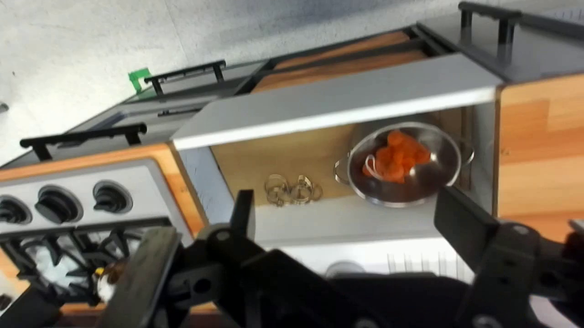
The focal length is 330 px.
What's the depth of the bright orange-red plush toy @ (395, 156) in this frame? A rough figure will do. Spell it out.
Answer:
Thirty-eight centimetres
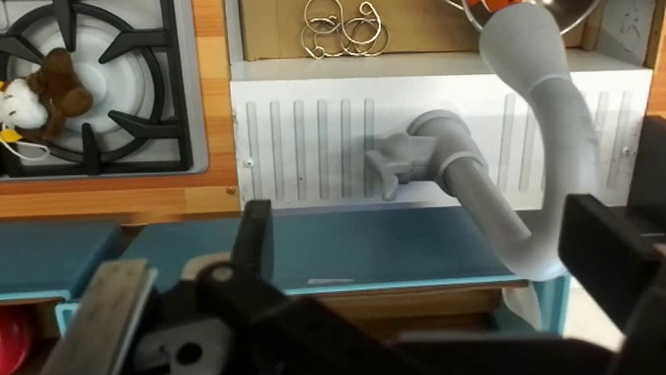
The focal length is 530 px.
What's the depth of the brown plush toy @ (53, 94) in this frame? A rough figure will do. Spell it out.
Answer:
Thirty-four centimetres
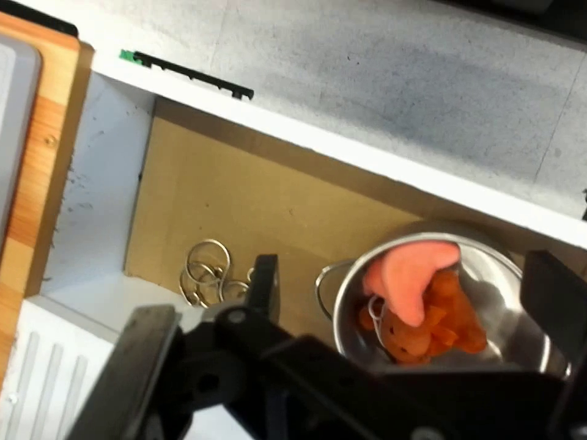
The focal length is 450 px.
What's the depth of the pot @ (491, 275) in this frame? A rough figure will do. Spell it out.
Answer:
Twenty-five centimetres
